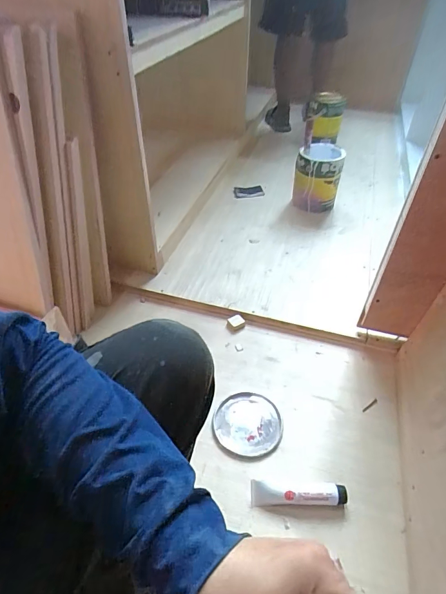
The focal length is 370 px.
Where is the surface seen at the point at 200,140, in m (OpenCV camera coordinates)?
(-0.070, -0.479, 1.137)

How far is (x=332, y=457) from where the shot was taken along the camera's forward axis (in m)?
0.745

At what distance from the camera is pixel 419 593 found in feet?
1.866

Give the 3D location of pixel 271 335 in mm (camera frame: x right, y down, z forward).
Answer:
(125, 99, 953)

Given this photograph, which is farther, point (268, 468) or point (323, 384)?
point (323, 384)

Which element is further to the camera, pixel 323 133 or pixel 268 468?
pixel 323 133

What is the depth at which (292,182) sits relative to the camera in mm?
1251

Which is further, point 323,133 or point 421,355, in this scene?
point 323,133

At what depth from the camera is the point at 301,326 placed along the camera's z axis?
95.9 cm

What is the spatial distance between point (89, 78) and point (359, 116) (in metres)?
1.479

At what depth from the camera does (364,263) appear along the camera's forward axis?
112.3 cm

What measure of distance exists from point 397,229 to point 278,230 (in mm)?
496

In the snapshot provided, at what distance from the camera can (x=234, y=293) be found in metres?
1.010

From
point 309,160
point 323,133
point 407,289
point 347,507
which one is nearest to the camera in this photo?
point 347,507

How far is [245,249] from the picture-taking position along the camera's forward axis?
111.5 cm

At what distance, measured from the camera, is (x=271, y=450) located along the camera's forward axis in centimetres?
76.4

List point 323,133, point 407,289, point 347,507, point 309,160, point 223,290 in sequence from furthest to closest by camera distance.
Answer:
point 323,133
point 309,160
point 223,290
point 407,289
point 347,507

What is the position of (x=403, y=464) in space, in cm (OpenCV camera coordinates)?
(35.4, 32.9, 72.9)

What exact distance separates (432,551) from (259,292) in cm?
63.3

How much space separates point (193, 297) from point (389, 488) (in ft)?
2.036

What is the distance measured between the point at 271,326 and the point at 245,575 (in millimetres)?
764

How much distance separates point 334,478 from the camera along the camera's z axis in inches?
28.10

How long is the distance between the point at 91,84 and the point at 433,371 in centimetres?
78.6
